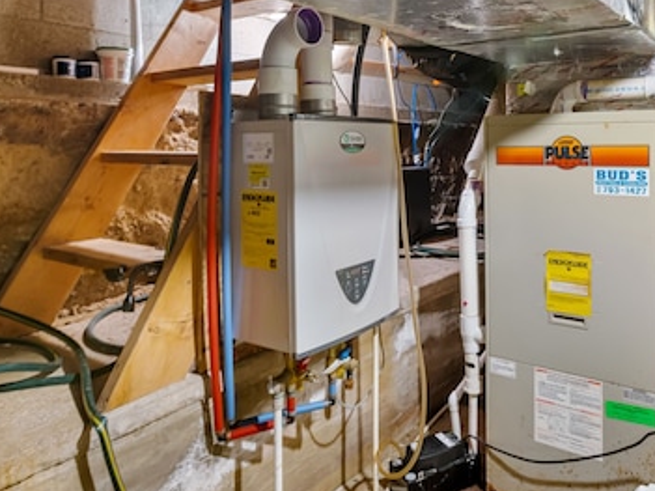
From the image, the width of the black pipe at (359, 68) is estimated at 0.02 metres.
The physical width of the drain pipe at (471, 292) comes out to 0.06 metres.
Of the drain pipe at (471, 292) and the red pipe at (213, 252), the shallower in depth is the red pipe.
